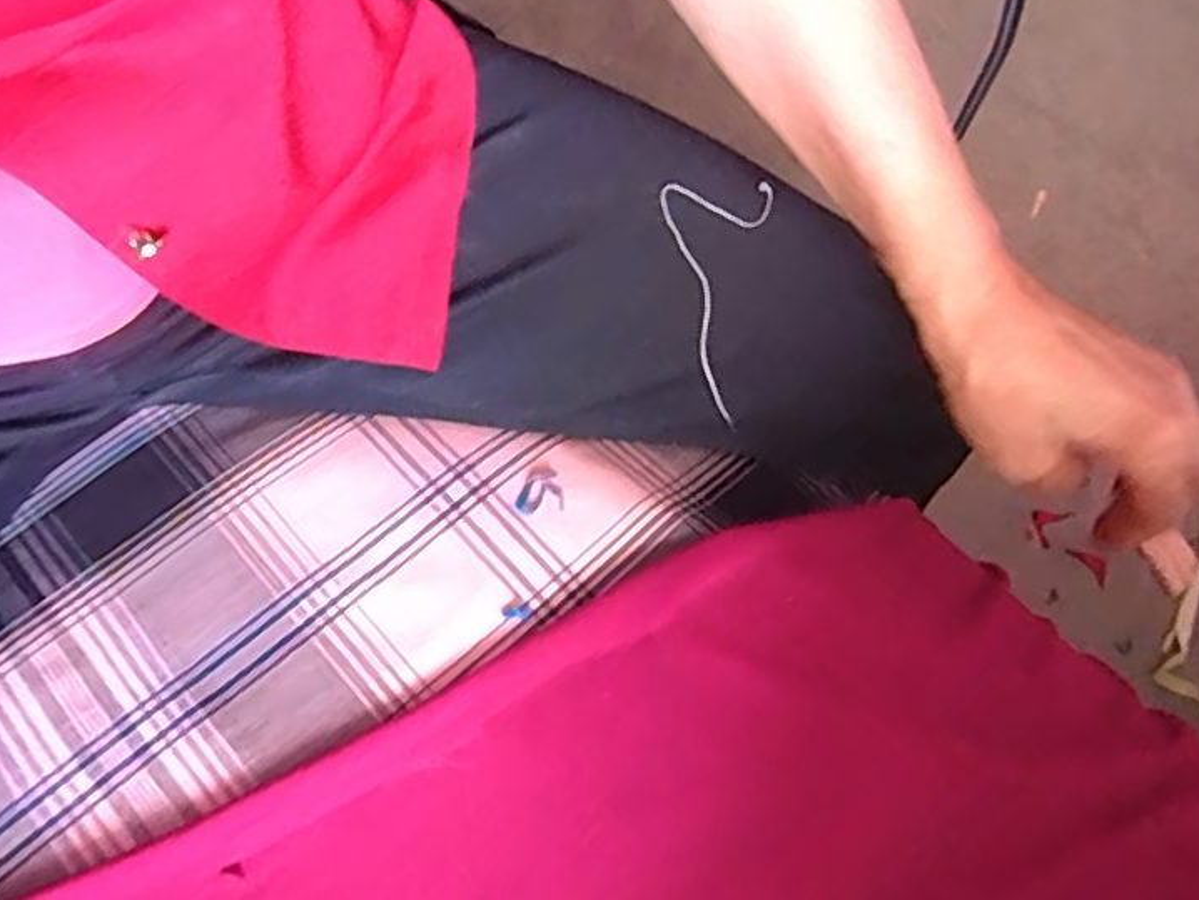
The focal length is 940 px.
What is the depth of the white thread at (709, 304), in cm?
41.8
